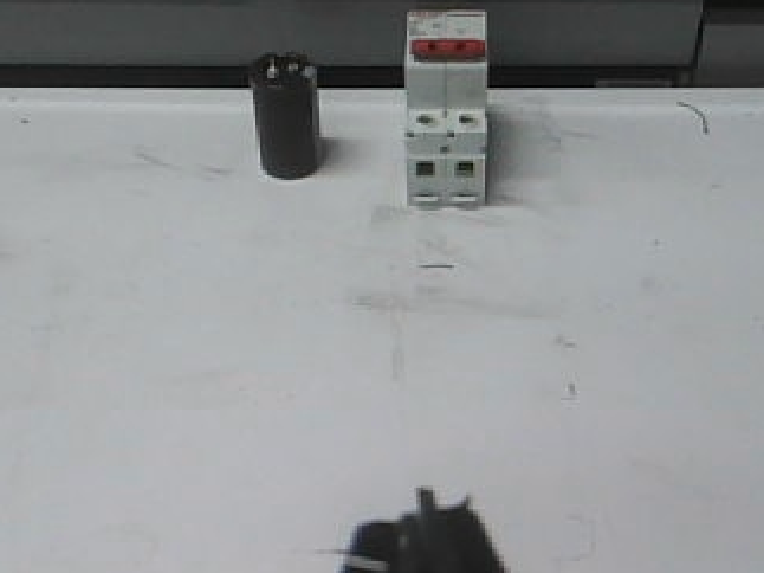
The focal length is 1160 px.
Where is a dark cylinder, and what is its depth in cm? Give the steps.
Location: (285, 100)
Endpoints: (281, 56), (290, 179)
Span in pixels = sqrt((290 - 281)**2 + (179 - 56)**2) = 123 px
Physical span ~ 5.6 cm
Distance = focal length * physical span / span in pixels = 1160 * 5.6 / 123 = 52.8 cm
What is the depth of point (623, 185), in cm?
52.8
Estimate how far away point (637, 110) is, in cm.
57.1
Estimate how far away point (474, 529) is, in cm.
10.8
